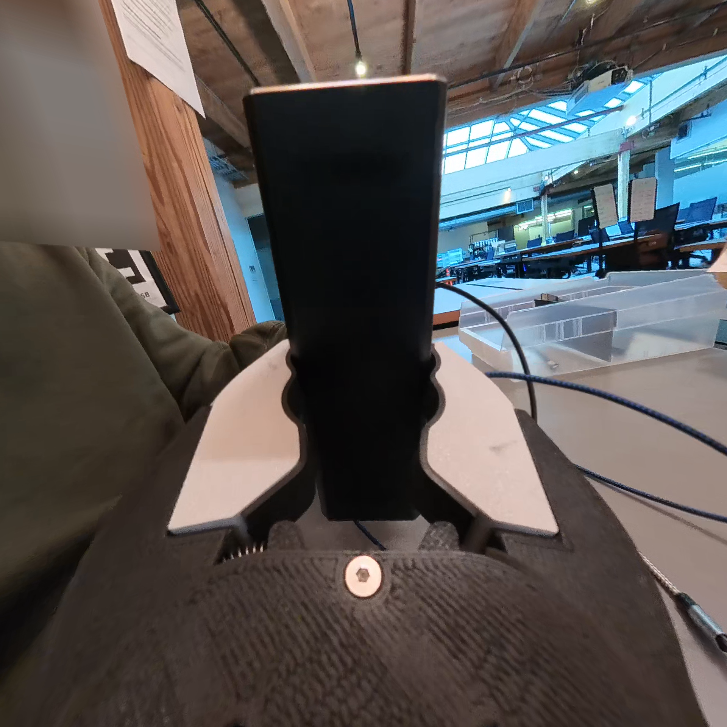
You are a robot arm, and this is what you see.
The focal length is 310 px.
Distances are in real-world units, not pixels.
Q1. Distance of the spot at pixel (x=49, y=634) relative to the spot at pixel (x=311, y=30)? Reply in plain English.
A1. A straight line from the spot at pixel (x=311, y=30) to the spot at pixel (x=49, y=634) would be 471.8 centimetres long.

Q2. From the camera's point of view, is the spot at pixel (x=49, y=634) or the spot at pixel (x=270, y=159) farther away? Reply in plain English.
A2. When the spot at pixel (x=270, y=159) and the spot at pixel (x=49, y=634) are compared by camera distance, the farther is the spot at pixel (x=49, y=634).

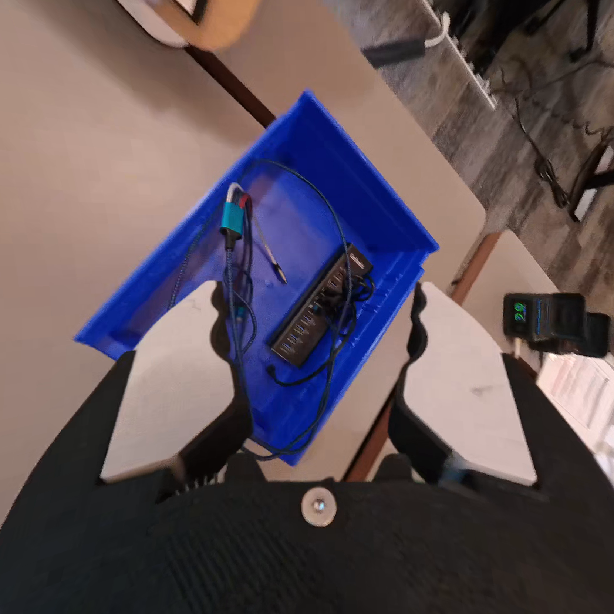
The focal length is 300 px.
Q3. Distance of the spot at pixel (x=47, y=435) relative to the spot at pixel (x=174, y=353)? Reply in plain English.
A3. A straight line from the spot at pixel (x=174, y=353) to the spot at pixel (x=47, y=435) would be 32.1 centimetres long.

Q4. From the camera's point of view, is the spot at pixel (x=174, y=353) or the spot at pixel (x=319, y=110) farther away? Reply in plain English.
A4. When the spot at pixel (x=319, y=110) and the spot at pixel (x=174, y=353) are compared by camera distance, the farther is the spot at pixel (x=319, y=110).

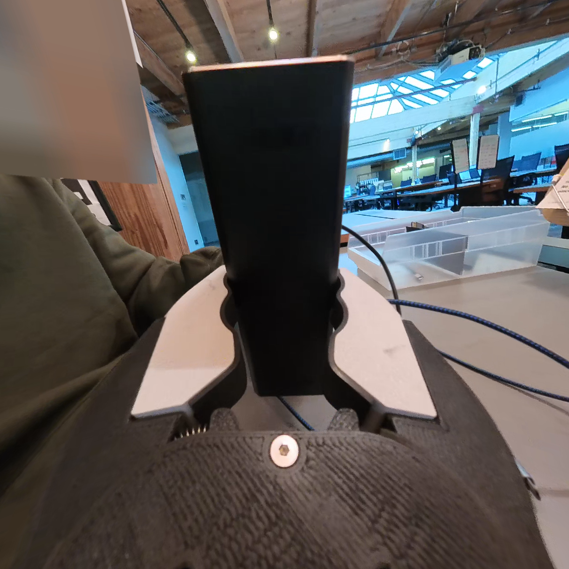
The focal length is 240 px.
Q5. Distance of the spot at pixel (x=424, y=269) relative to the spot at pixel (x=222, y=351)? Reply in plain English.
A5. A straight line from the spot at pixel (x=222, y=351) to the spot at pixel (x=424, y=269) would be 43.8 centimetres long.

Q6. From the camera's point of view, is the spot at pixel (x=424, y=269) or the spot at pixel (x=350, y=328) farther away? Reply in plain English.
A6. When the spot at pixel (x=350, y=328) and the spot at pixel (x=424, y=269) are compared by camera distance, the farther is the spot at pixel (x=424, y=269).

